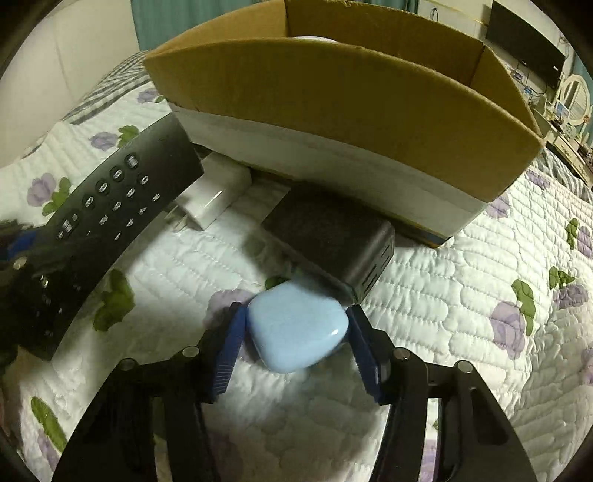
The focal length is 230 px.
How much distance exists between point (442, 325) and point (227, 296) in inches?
4.92

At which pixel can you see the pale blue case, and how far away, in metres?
[298, 332], 0.099 metres

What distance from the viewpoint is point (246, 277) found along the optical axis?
0.133 m

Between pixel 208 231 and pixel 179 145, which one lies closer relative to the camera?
pixel 179 145

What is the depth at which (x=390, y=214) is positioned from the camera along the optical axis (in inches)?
4.84

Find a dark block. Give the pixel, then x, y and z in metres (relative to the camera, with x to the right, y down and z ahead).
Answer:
(330,237), at (0.016, -0.005, 0.107)

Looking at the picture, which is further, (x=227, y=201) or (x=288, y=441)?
(x=227, y=201)

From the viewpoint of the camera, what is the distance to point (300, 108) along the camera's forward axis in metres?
0.085

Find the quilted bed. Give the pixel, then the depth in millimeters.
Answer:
(463, 297), 110 millimeters

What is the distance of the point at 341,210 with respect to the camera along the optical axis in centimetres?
11.2

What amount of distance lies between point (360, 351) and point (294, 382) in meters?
0.038

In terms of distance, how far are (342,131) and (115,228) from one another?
0.115m

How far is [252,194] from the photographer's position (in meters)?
0.162

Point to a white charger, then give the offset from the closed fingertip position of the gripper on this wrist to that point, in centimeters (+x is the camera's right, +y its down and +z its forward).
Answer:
(217,195), offset (-5.4, -7.3, 1.5)

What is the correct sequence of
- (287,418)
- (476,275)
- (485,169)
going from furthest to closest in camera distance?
(476,275), (287,418), (485,169)

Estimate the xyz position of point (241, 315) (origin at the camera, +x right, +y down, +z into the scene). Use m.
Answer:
(-0.027, 0.033, 0.106)

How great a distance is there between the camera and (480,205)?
7.9 centimetres

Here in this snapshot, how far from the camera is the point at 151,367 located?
65mm

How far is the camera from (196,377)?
65 millimetres

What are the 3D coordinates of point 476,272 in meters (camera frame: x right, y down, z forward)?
(0.119, 0.015, 0.116)

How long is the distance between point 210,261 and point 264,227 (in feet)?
0.143
